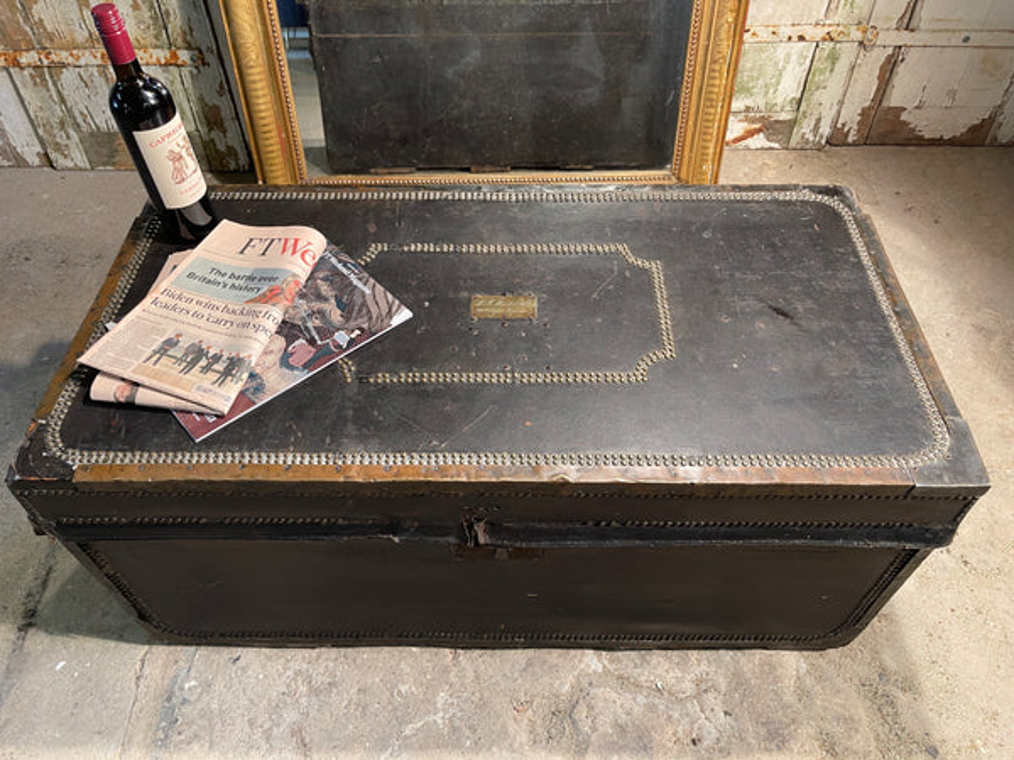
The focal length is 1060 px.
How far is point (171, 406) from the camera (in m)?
1.085
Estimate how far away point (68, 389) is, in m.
1.110
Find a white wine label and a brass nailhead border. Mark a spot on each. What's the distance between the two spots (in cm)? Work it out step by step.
White wine label: at (173, 162), depth ≈ 117.9 cm
Brass nailhead border: at (538, 458), depth ≈ 106.5 cm
Difference across the image ≈ 51.3 cm
Depth difference = 117.9 - 106.5 = 11.4 cm
Total distance = sqrt(difference across the image^2 + depth difference^2) = sqrt(51.3^2 + 11.4^2) = 52.6 cm
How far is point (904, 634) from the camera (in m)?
1.329
